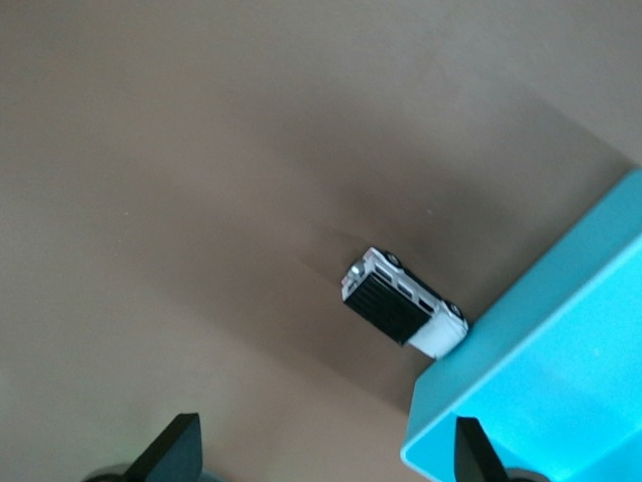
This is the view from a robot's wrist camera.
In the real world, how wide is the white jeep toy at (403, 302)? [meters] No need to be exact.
0.06
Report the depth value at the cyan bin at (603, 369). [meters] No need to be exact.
0.43
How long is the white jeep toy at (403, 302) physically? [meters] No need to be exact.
0.13
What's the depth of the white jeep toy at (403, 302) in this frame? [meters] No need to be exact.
0.38
